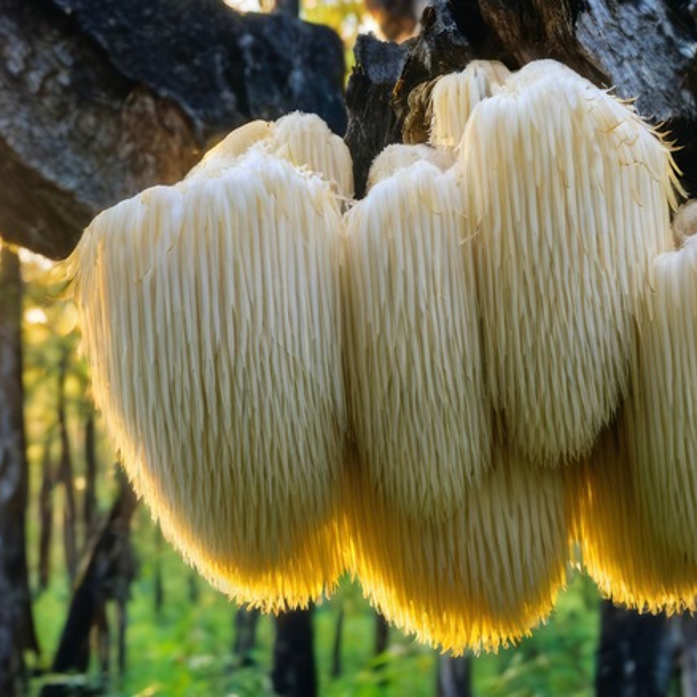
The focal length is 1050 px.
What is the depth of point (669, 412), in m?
0.430
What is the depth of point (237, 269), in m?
0.397
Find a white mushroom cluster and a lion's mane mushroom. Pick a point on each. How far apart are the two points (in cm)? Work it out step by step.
White mushroom cluster: pixel (463, 360), depth ≈ 41.9 cm
Lion's mane mushroom: pixel (226, 369), depth ≈ 40.4 cm
Difference across the image ≈ 9.2 cm
Depth difference = 41.9 - 40.4 = 1.5 cm
Straight-line distance = √(difference across the image² + depth difference²) = √(9.2² + 1.5²) = 9.3 cm
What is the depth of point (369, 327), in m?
0.412
